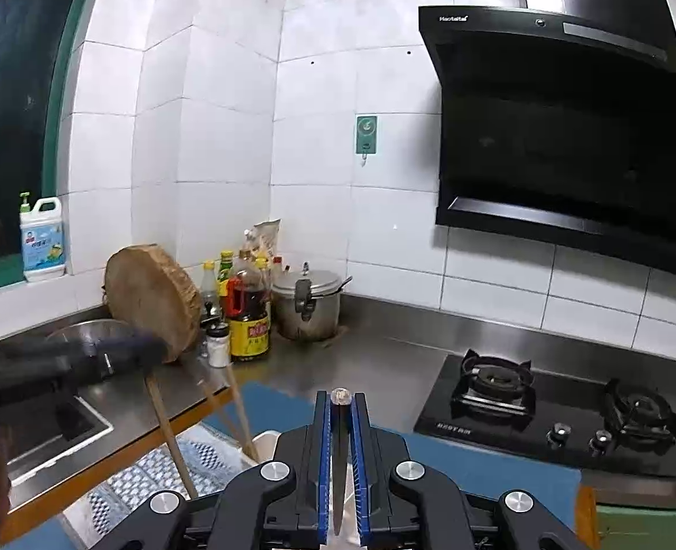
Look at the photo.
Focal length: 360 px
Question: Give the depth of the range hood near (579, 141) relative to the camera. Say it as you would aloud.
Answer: seventy-four centimetres

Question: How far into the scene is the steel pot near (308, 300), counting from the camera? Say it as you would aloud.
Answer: ninety-five centimetres

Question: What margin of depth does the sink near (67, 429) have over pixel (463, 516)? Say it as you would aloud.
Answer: forty-six centimetres

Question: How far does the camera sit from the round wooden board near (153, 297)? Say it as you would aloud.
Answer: eighty-one centimetres

